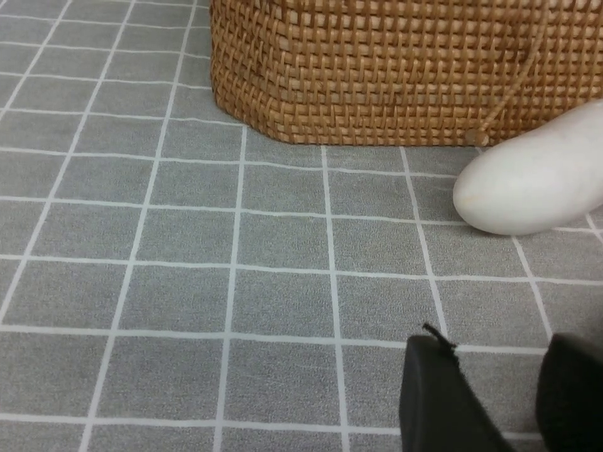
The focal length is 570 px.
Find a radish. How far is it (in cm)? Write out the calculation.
Pixel: (553, 166)
Opposite edges: (535, 128), (577, 217)
Size in the image = √((577 − 535)² + (217 − 128)²) = 98 px
Actual size ≈ 5.0 cm
Depth = focal length × actual size ÷ size in the image = 570 × 5.0 ÷ 98 = 29.1 cm
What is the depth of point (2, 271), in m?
0.26
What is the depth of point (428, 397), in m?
0.09
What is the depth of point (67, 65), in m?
0.38
